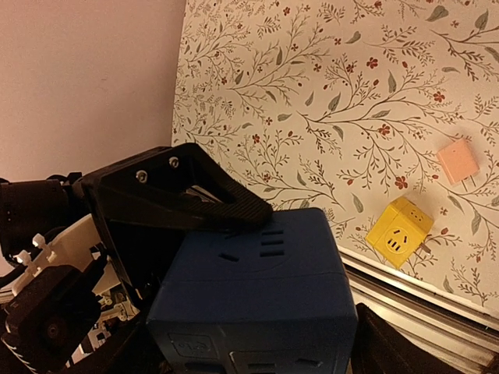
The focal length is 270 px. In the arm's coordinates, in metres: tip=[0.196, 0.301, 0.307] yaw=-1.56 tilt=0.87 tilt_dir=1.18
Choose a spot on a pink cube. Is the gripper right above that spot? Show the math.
Pink cube: pixel (456, 159)
Where the gripper would land: (253, 322)
Error right in the image ~ 0.042 m
Error up in the image ~ 0.058 m
Image right, in the arm's axes = (cos(yaw), sin(yaw)) = (cos(-1.56), sin(-1.56)) = (0.011, -1.000)
Image up, in the arm's axes = (-sin(yaw), cos(yaw)) = (1.000, 0.011)
Move = error right * image right + error up * image up = 0.042 * (0.011, -1.000) + 0.058 * (1.000, 0.011) = (0.058, -0.041) m
New position = tip + move = (0.196, 0.301) + (0.058, -0.041) = (0.254, 0.260) m
Length of the move = sqrt(0.058**2 + (-0.041)**2) = 0.071 m
Lined up (within 0.02 m)? 0.071 >= 0.02, so no
